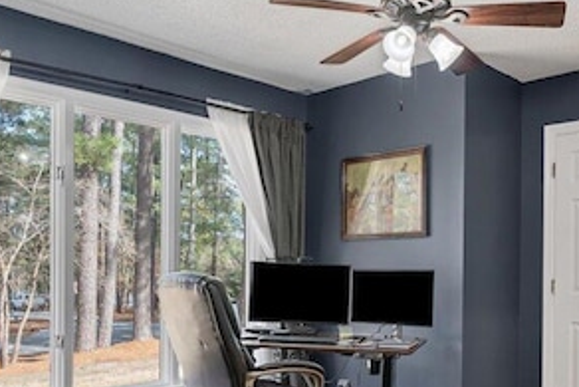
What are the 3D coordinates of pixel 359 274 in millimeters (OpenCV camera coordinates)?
(455, 519, 3569)

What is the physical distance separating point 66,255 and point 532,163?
2.99 meters

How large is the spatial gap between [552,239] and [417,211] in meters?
0.95

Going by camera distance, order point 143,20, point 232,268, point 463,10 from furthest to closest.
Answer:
point 232,268, point 143,20, point 463,10

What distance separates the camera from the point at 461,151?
3.51 metres

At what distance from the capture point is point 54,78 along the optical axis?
3.46m

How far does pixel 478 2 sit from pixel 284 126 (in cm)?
181

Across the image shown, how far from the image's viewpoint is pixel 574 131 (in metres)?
3.63

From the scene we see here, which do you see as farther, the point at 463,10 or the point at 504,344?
the point at 504,344

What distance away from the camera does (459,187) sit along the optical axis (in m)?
3.49

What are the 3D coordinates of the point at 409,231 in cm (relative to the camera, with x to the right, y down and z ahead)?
(81, 26, 375)

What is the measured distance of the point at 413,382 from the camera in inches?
140

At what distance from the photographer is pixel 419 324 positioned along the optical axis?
3.28 metres

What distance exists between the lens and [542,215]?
3.74 metres

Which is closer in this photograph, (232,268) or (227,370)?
(227,370)

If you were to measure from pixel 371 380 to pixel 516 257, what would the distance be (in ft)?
4.37

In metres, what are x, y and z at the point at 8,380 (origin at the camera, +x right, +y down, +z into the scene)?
(-1.45, 1.00, 3.22)

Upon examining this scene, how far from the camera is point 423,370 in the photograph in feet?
11.5

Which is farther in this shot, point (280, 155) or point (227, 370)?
point (280, 155)

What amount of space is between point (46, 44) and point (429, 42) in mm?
2071

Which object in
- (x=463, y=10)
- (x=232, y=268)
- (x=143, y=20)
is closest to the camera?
(x=463, y=10)

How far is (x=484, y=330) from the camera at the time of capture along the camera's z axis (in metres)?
3.49

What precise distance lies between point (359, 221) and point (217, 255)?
1.02 meters
